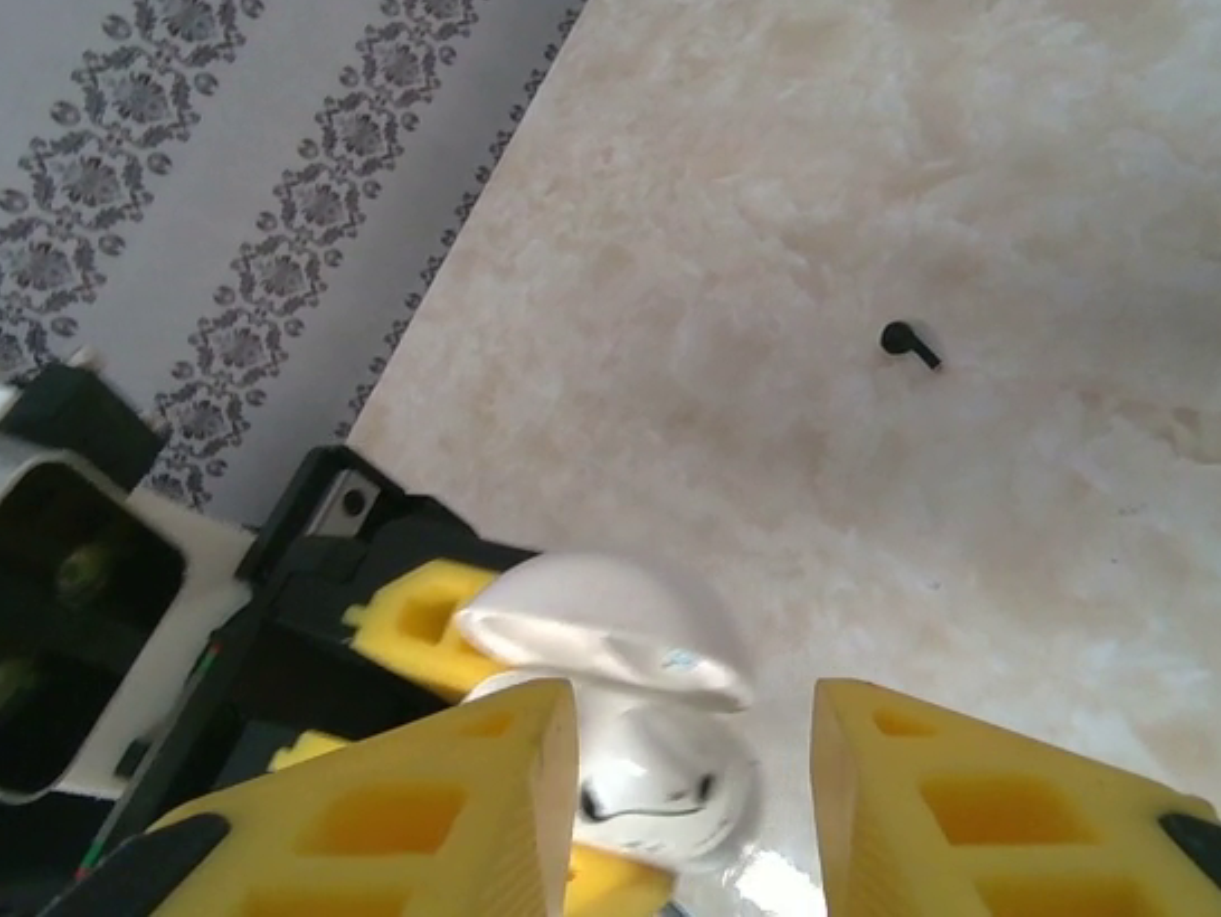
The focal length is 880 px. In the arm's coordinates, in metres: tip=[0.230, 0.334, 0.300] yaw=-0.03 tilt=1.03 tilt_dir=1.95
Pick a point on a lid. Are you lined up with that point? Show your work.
Lid: at (602, 616)
Going straight down, the gripper lands at: (1137, 781)
Error right in the image: about -0.024 m
Error up in the image: about 0.016 m
Image right, in the arm's axes = (cos(yaw), sin(yaw)) = (cos(-0.03), sin(-0.03)) = (1.000, -0.030)
Image up, in the arm's axes = (-sin(yaw), cos(yaw)) = (0.030, 1.000)
Move = error right * image right + error up * image up = -0.024 * (1.000, -0.030) + 0.016 * (0.030, 1.000) = (-0.024, 0.017) m
Target = tip + move = (0.230, 0.334) + (-0.024, 0.017) = (0.206, 0.351) m
Length of the move = sqrt((-0.024)^2 + 0.017^2) = 0.029 m
Lined up (within 0.02 m)? 0.029 >= 0.02, so no
